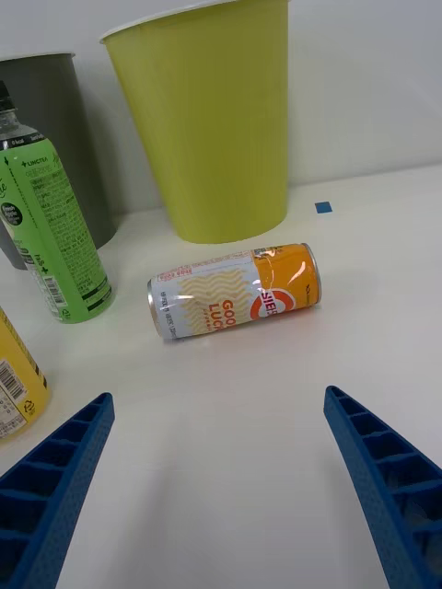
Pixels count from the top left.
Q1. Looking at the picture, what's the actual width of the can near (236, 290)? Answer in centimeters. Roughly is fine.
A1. 6 cm

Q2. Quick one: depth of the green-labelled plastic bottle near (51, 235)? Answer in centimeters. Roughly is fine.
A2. 30 cm

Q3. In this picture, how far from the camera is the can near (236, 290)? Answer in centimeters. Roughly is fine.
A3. 28 cm

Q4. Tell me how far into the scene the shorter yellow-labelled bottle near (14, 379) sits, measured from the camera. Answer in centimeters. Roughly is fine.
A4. 23 cm

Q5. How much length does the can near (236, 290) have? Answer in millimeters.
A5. 131 mm

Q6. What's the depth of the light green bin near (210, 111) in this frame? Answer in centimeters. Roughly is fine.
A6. 35 cm

